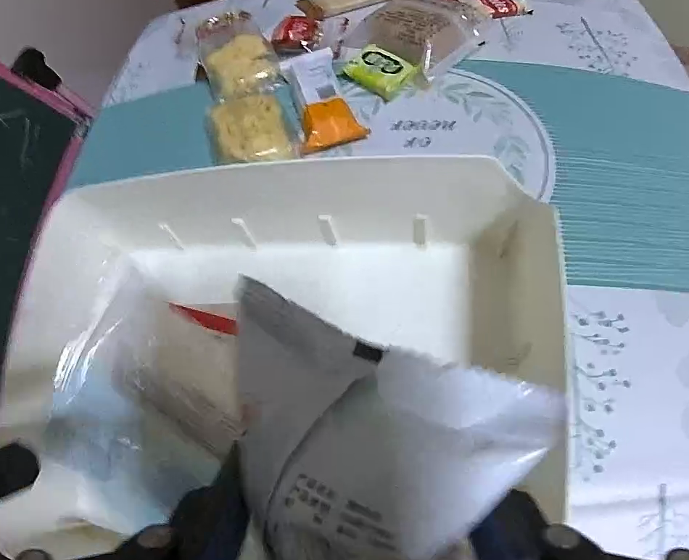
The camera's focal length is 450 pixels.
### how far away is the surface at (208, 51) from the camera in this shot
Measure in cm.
About 38.2 centimetres.

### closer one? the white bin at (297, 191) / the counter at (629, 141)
It looks like the white bin is nearer.

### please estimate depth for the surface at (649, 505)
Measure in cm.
Around 19.7 centimetres.

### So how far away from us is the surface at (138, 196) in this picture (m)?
The surface at (138, 196) sits about 0.266 metres away.

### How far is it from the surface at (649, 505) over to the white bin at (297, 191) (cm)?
Roughly 28.8 centimetres in a straight line.

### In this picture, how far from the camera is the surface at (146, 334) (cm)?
It's 23.6 centimetres away.

